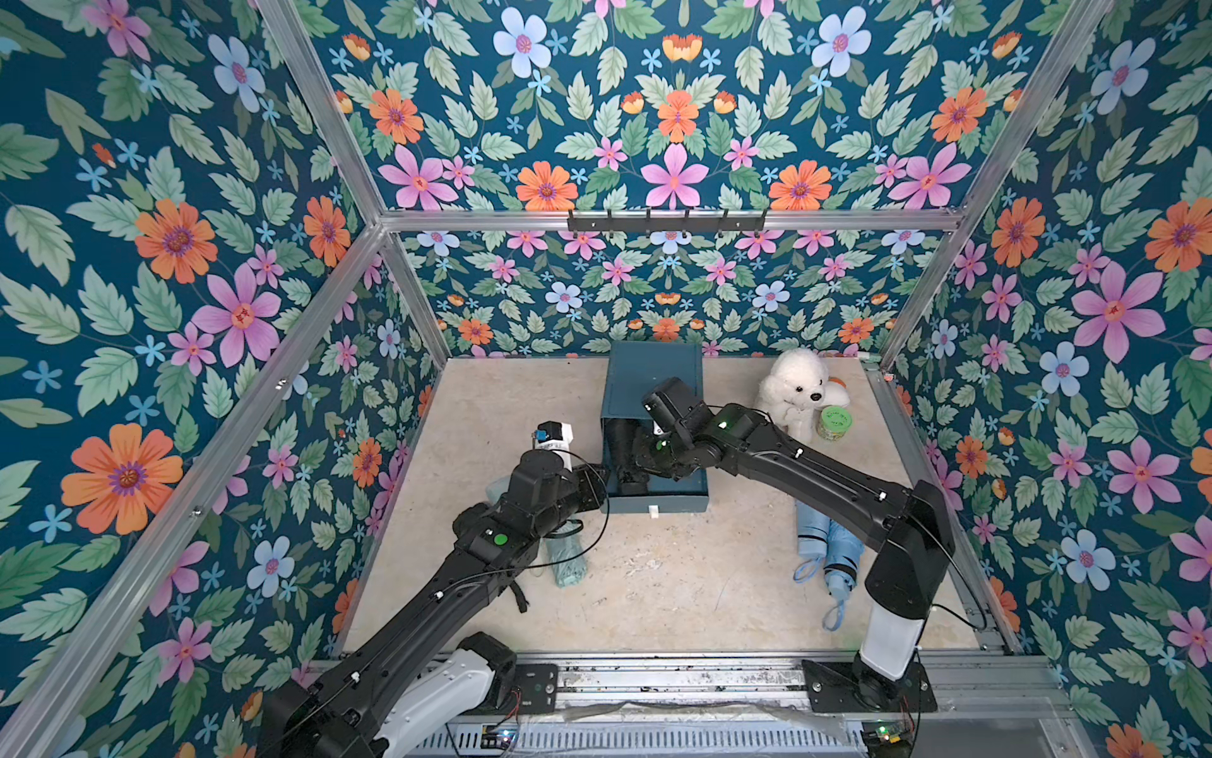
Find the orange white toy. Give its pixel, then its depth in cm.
(836, 394), 109.3 cm
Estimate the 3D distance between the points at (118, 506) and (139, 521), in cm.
3.1
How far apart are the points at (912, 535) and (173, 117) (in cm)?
96.6
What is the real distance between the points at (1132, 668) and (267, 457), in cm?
129.6
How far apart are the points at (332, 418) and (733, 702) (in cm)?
85.3
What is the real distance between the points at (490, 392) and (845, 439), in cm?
86.2
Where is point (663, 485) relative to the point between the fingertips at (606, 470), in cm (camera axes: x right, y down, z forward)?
9.9, 3.3, 4.0
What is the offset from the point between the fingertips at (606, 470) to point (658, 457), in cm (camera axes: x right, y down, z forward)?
8.4, -3.3, -8.7
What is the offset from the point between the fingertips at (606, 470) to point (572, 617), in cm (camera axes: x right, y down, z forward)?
-6.5, 26.9, 3.7
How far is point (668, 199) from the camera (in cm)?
93.1
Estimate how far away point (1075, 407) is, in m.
0.73
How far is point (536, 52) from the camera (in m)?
0.74
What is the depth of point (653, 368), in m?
0.90
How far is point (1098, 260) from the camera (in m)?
0.69
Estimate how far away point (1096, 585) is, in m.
0.70
